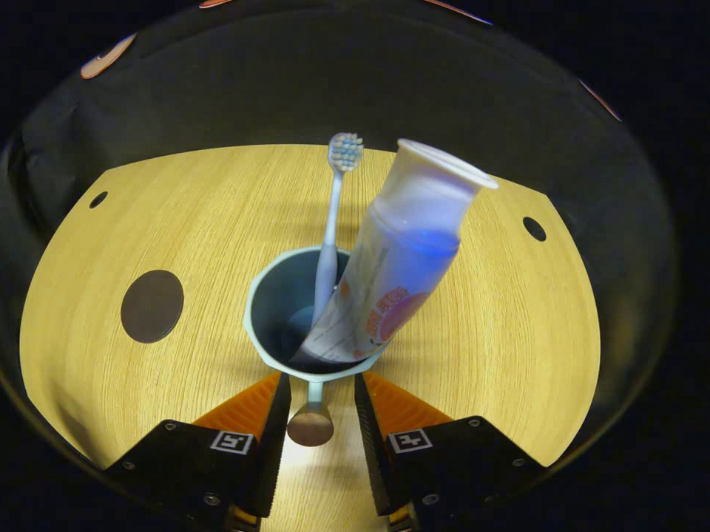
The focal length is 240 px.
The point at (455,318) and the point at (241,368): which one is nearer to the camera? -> The point at (241,368).
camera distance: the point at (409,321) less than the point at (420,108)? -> Yes.
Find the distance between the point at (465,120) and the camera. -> Roughly 0.260 m.
